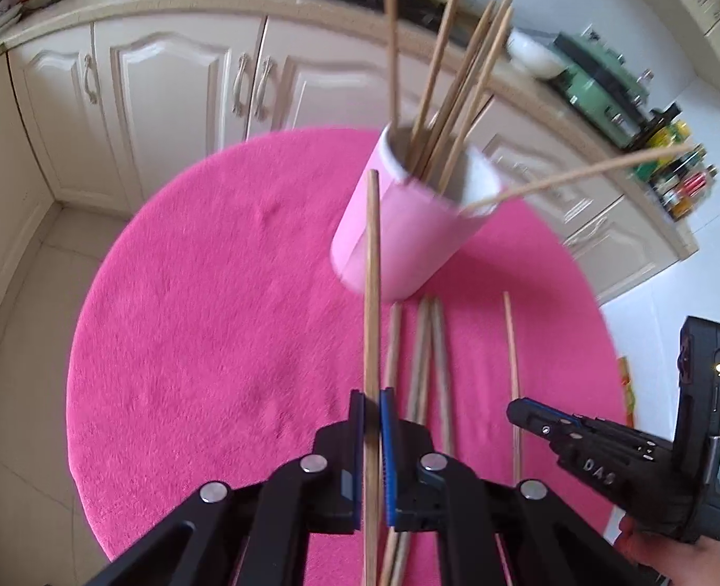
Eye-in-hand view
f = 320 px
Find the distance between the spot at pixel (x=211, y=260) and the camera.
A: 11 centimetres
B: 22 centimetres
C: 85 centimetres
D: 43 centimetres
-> B
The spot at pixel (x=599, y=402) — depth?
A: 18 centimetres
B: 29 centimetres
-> B
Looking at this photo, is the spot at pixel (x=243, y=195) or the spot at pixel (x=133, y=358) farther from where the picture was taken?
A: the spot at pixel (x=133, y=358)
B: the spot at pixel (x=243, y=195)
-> B
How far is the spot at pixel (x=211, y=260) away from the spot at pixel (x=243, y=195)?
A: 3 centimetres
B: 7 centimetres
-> B
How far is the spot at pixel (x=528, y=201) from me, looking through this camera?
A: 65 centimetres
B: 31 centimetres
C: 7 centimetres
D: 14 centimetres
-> A
